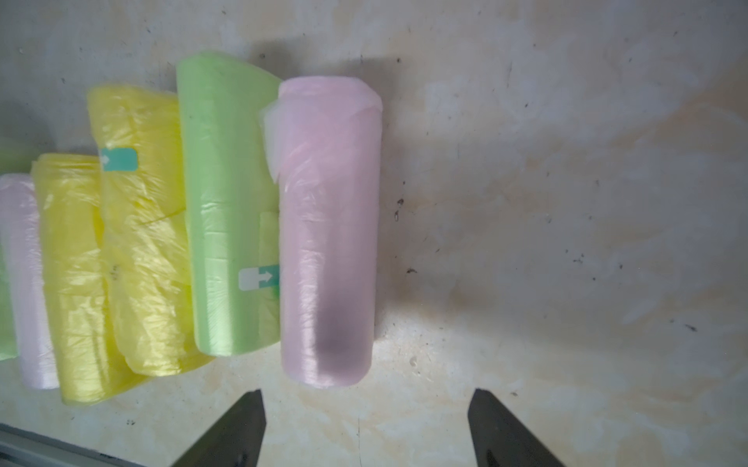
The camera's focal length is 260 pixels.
Imagine a barrier running down the right edge of the frame. Which would be nearer to it sideways, the separate pink roll located at [323, 120] or the yellow roll located at [94, 373]?
[A] the yellow roll
[B] the separate pink roll
Answer: B
If a robot misplaced the yellow roll located at [94, 373] onto the separate pink roll located at [323, 120]'s location, which direction in the image fixes it, left or right?
[A] right
[B] left
Answer: B
